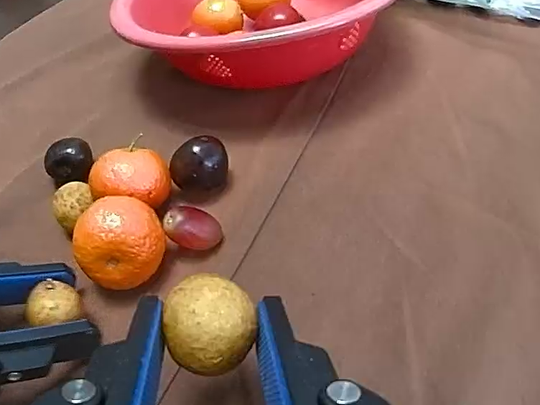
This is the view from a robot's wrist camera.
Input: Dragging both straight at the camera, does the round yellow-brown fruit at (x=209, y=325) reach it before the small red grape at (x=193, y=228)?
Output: Yes.
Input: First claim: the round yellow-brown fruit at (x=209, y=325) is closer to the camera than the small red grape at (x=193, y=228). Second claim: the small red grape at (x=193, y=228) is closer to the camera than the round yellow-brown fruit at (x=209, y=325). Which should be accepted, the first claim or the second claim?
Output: The first claim.
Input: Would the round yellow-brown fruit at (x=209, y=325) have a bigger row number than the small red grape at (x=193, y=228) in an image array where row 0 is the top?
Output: Yes.
